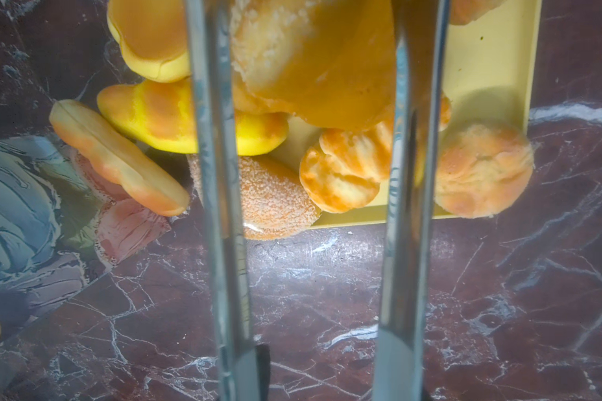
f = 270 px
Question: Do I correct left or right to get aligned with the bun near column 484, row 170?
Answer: Right, judging by the image.

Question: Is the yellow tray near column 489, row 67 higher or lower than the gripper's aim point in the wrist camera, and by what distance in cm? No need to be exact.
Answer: Target offset 9 cm up.

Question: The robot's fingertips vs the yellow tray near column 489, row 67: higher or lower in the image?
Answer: In the image, the robot's fingertips appear lower than the yellow tray near column 489, row 67.

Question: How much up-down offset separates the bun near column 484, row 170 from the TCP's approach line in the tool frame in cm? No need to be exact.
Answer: A correction of 3 cm up.

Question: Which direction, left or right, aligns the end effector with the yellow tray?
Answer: Easy: right.

